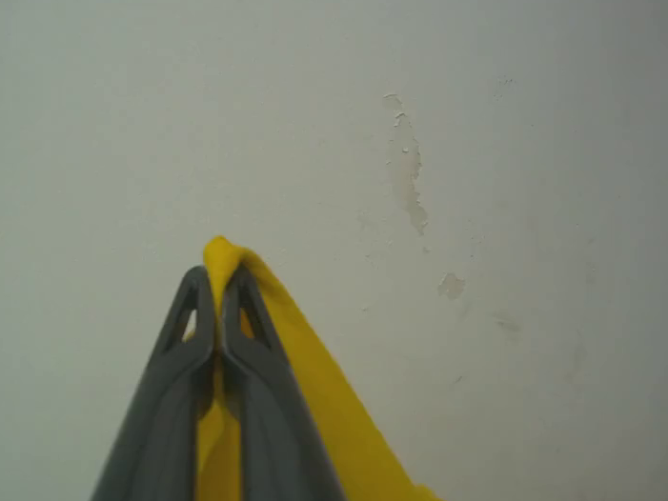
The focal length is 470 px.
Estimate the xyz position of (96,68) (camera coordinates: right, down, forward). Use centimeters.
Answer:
(-13.8, -10.7, 24.8)

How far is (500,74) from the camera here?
0.325 m

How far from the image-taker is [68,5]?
0.790ft

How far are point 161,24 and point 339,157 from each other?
13.5cm

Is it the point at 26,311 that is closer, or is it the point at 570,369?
the point at 26,311

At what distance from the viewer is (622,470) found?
37.7 cm

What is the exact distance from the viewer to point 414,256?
310 mm

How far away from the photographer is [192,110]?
0.266 meters

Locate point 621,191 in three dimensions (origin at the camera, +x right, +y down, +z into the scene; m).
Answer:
(0.191, -0.041, 0.357)

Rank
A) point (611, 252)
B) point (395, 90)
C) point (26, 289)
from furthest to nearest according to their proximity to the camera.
point (611, 252)
point (395, 90)
point (26, 289)

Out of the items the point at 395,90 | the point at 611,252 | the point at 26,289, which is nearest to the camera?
the point at 26,289

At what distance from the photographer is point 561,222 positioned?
338mm

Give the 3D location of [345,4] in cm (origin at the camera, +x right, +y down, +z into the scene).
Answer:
(0.8, -15.6, 29.4)

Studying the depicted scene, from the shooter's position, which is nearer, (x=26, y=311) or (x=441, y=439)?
(x=26, y=311)

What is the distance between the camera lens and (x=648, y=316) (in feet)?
1.159

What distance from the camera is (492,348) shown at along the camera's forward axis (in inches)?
12.74

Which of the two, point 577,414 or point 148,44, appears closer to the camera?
point 148,44

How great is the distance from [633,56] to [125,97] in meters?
0.360

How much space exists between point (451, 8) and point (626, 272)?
20.8cm

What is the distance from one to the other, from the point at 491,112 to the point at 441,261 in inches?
4.02

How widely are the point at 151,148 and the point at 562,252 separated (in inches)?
10.60

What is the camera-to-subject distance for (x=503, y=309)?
0.326 metres

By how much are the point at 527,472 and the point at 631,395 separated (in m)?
0.087
